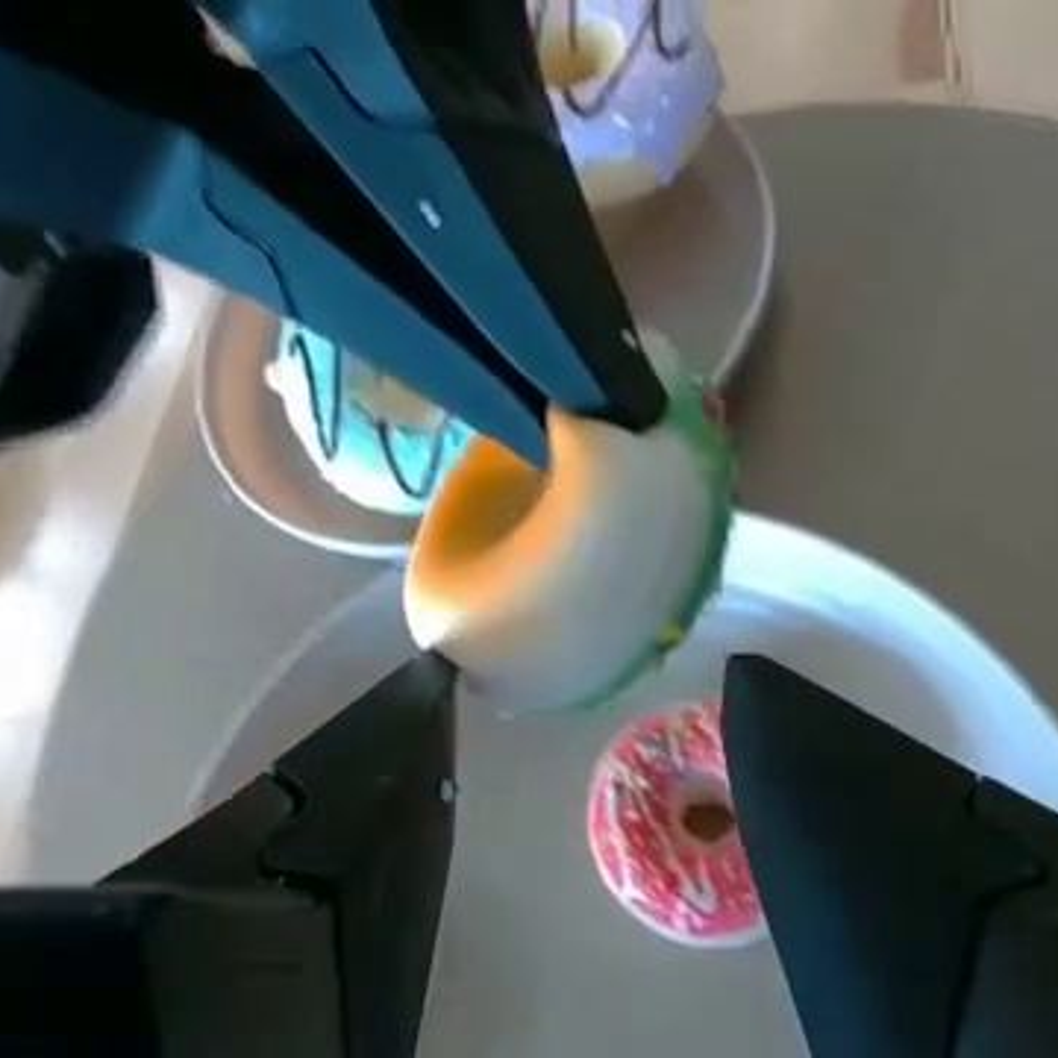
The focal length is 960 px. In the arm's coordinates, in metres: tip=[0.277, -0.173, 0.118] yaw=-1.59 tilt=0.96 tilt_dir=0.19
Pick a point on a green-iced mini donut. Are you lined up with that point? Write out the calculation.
Green-iced mini donut: at (574, 559)
Spot straight below the gripper: (609, 704)
Offset right in the picture: about 0.002 m
Offset up in the picture: about 0.007 m
Picture right, in the arm's axes = (cos(yaw), sin(yaw)) = (cos(-1.59), sin(-1.59)) = (-0.019, -1.000)
Picture up, in the arm's axes = (-sin(yaw), cos(yaw)) = (1.000, -0.019)
Move = offset right * picture right + offset up * picture up = 0.002 * (-0.019, -1.000) + 0.007 * (1.000, -0.019) = (0.007, -0.002) m
Target = tip + move = (0.277, -0.173) + (0.007, -0.002) = (0.284, -0.175) m
Distance to move = sqrt(0.007^2 + (-0.002)^2) = 0.007 m
Lined up (within 0.02 m)? 0.007 < 0.02, so yes
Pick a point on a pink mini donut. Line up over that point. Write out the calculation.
Pink mini donut: at (677, 824)
Spot straight below the gripper: (609, 704)
Offset right in the picture: about -0.005 m (measured parallel to the ground, though from here the point appears right of the landing spot)
Offset up in the picture: about 0.014 m (measured parallel to the ground, though from here the point appears below the landing spot)
Picture right, in the arm's axes = (cos(yaw), sin(yaw)) = (cos(-1.59), sin(-1.59)) = (-0.019, -1.000)
Picture up, in the arm's axes = (-sin(yaw), cos(yaw)) = (1.000, -0.019)
Move = offset right * picture right + offset up * picture up = -0.005 * (-0.019, -1.000) + 0.014 * (1.000, -0.019) = (0.014, 0.005) m
Target = tip + move = (0.277, -0.173) + (0.014, 0.005) = (0.291, -0.168) m
Distance to move = sqrt(0.014^2 + 0.005^2) = 0.015 m
Lined up before moving (within 0.02 m)? 0.015 < 0.02, so yes
